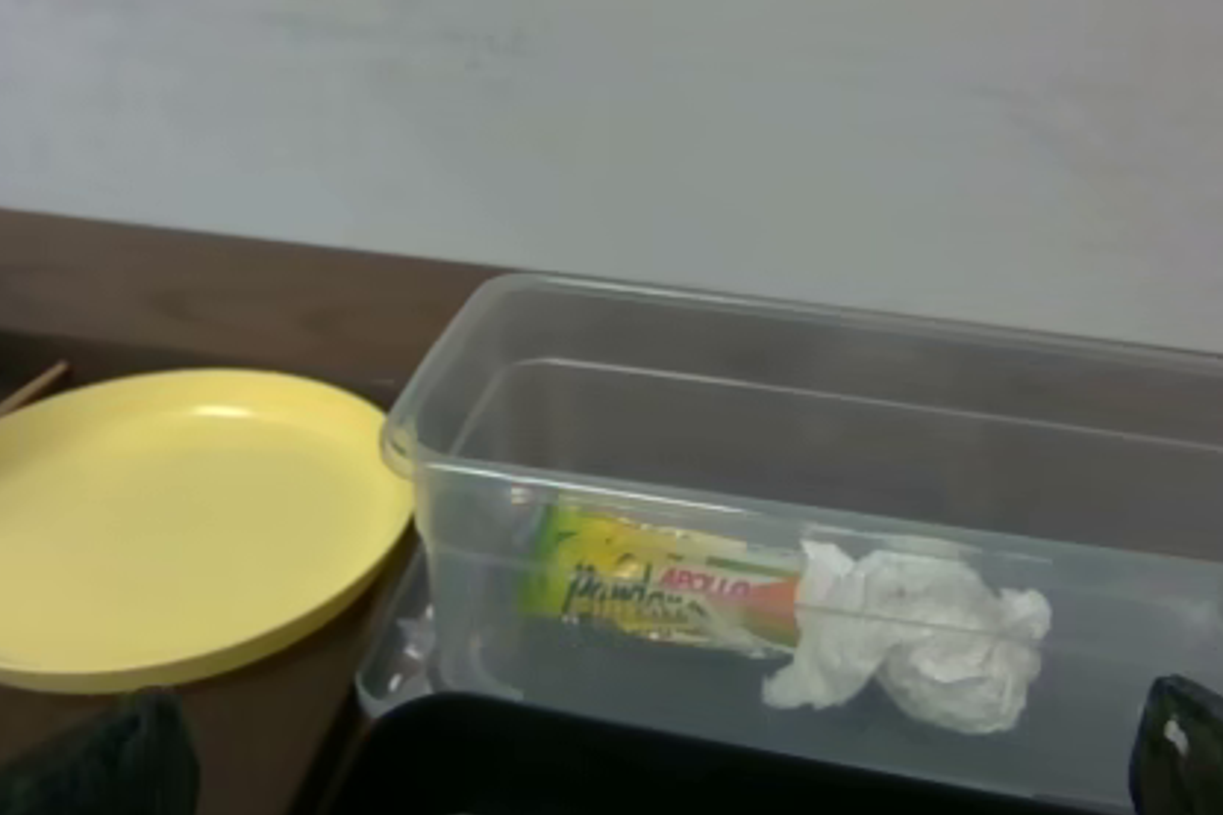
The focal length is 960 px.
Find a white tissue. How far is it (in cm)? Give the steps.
Position in the image: (904, 619)
Endpoints: (801, 624), (1040, 656)
Size in the image = √((1040 - 801)² + (656 - 624)²) = 241 px
Physical size ≈ 6.5 cm
Depth = focal length · physical size / size in the image = 960 · 6.5 / 241 = 25.9 cm
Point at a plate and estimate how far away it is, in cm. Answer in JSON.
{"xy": [160, 522], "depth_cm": 36.7}
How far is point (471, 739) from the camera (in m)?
0.263
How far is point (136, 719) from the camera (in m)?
0.089
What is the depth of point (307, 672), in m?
0.309
